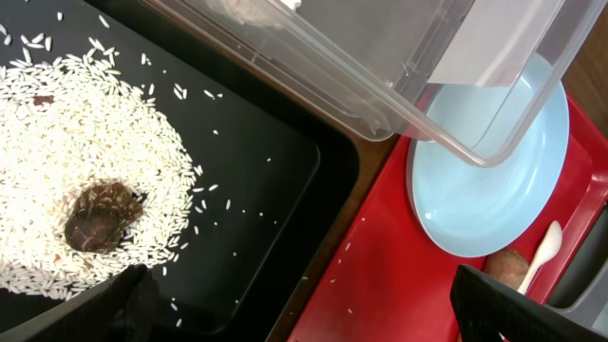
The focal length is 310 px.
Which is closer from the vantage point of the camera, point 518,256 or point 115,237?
point 115,237

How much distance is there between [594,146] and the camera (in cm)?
34.4

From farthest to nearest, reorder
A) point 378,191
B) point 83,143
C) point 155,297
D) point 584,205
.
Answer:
point 584,205 > point 378,191 > point 83,143 > point 155,297

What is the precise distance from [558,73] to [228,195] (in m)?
0.198

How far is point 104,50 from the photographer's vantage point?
16.8 centimetres

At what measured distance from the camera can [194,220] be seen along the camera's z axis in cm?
20.6

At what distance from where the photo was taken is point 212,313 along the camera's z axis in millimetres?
225

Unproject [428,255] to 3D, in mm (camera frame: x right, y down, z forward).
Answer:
(119, 80, 295)

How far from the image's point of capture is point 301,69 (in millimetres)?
206

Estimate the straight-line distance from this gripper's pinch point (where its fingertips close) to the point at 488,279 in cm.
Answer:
5.2

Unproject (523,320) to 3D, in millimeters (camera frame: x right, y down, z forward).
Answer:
(46, 31, 64)

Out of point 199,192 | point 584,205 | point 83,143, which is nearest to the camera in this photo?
point 83,143

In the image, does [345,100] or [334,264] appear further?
[334,264]

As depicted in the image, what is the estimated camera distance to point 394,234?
0.896ft

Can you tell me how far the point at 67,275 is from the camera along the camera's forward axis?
0.185 metres

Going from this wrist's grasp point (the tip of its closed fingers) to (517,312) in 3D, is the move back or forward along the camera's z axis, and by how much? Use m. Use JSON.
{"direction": "back", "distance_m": 0.029}

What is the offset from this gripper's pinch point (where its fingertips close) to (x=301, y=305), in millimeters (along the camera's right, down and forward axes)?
(-2, 77, 160)

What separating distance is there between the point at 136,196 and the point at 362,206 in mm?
165

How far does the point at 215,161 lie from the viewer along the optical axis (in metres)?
0.203

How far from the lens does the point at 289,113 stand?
0.669 ft

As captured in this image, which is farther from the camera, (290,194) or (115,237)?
(290,194)

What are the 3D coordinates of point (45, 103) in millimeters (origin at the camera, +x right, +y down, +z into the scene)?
(-139, -37, 163)

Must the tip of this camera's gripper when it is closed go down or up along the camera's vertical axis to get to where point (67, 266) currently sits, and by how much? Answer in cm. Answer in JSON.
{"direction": "down", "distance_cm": 2.3}

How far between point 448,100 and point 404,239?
0.126m

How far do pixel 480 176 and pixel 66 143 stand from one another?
1.067 feet

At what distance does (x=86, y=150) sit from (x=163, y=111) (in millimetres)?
48

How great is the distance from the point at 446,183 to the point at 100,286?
0.889ft
